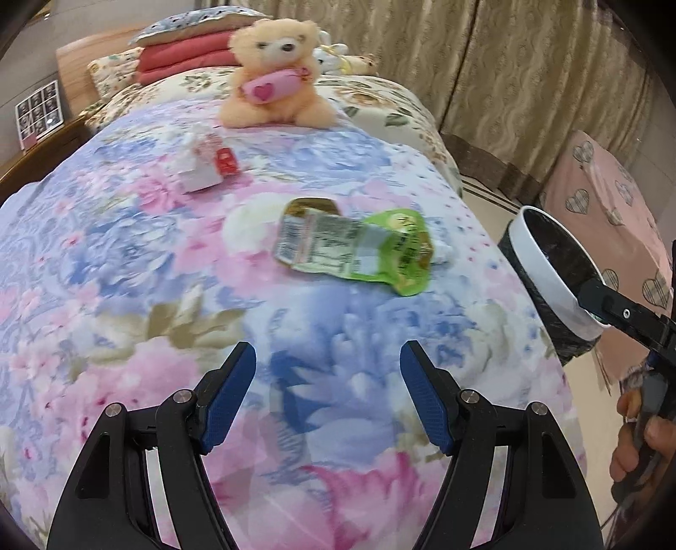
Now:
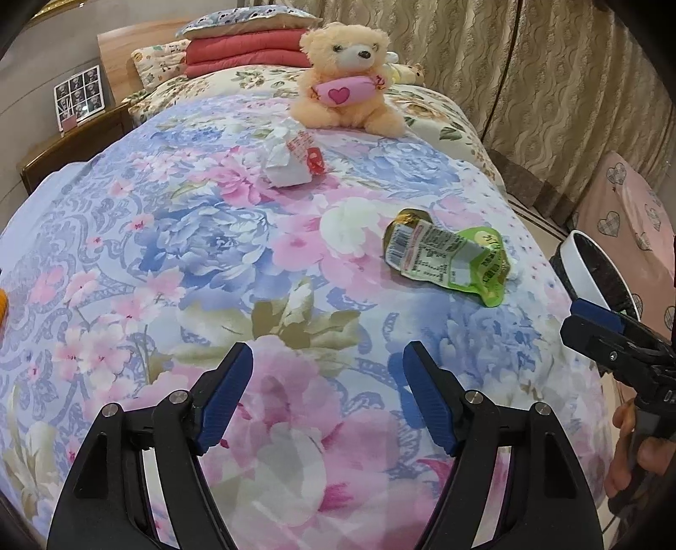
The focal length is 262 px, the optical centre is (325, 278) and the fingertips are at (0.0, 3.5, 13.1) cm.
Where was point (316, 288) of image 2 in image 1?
[206, 289]
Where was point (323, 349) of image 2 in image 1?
[205, 348]
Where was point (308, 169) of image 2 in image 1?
[218, 171]
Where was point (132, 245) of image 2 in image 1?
[67, 261]
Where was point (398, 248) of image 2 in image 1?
[291, 241]
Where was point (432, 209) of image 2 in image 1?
[349, 196]
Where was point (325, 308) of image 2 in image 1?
[212, 308]
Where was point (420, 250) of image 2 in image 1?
[315, 241]
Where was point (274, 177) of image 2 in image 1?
[186, 183]
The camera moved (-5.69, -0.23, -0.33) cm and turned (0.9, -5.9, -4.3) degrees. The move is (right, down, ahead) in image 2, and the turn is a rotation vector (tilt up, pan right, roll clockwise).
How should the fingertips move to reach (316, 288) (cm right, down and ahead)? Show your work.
Same point in image 1: (206, 289)
Lens distortion: too large to triangulate
Depth by eye ≈ 17.4 cm
Right of the camera = (x − centre x) × depth ÷ focal length = (316 − 325) × 17.4 ÷ 262 = -0.6 cm
Down from the camera = (y − centre y) × depth ÷ focal length = (288 − 278) × 17.4 ÷ 262 = 0.7 cm
Offset = (right, down, depth) − fingertips = (-0.6, 0.7, 17.4) − (0.0, 3.5, 13.1) = (-0.6, -2.8, 4.3) cm
Would the fingertips close on that exact spot? no
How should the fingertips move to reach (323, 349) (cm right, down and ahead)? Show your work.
Same point in image 1: (205, 348)
Lens distortion: too large to triangulate
Depth by eye ≈ 14.6 cm
Right of the camera = (x − centre x) × depth ÷ focal length = (323 − 325) × 14.6 ÷ 262 = -0.1 cm
Down from the camera = (y − centre y) × depth ÷ focal length = (349 − 278) × 14.6 ÷ 262 = 4.0 cm
Offset = (right, down, depth) − fingertips = (-0.1, 4.0, 14.6) − (0.0, 3.5, 13.1) = (-0.1, 0.5, 1.5) cm
Would the fingertips close on that exact spot? maybe
